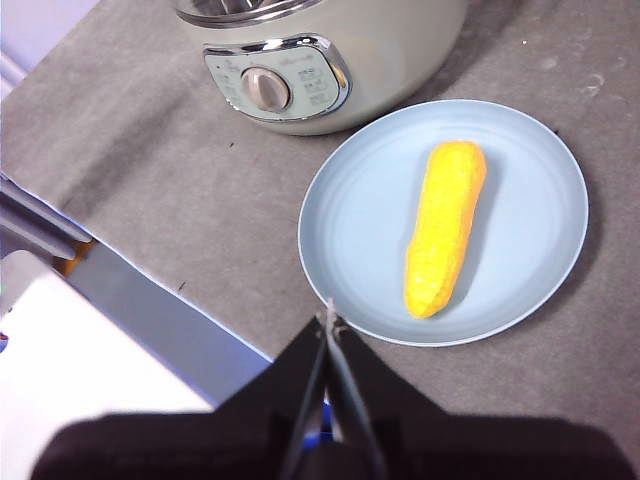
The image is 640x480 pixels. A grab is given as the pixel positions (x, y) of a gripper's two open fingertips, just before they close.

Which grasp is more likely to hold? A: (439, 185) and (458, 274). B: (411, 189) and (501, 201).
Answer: B

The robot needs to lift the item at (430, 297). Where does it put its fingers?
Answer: [[407, 230], [486, 243]]

